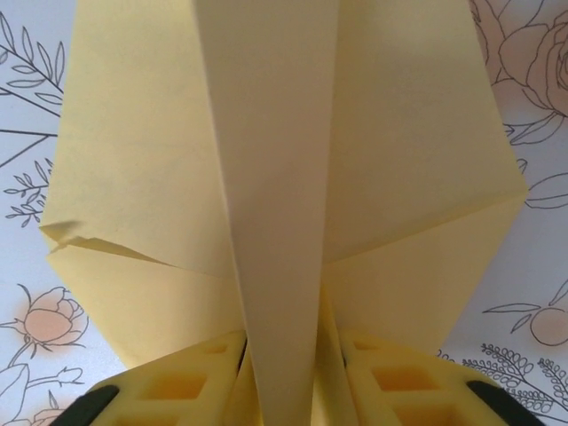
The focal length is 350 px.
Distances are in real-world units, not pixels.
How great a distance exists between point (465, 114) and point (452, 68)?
11mm

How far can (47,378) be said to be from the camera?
98 millimetres

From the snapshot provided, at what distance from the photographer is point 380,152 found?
8.5cm

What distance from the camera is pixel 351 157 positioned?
3.36 inches

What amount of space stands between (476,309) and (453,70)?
6.2cm

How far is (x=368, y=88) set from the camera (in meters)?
0.08

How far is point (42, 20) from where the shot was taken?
85mm

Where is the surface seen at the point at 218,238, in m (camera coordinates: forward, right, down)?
(0.090, -0.018, 0.007)

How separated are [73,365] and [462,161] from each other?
0.12m

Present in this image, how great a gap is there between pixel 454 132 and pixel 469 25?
26 mm

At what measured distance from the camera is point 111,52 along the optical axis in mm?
85

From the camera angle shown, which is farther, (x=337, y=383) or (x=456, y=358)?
(x=456, y=358)

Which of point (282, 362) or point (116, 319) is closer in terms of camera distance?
point (282, 362)

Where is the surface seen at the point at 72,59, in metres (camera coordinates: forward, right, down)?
(0.086, -0.054, -0.039)

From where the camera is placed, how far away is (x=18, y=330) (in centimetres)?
9.6

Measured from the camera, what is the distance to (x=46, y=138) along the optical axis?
0.292ft
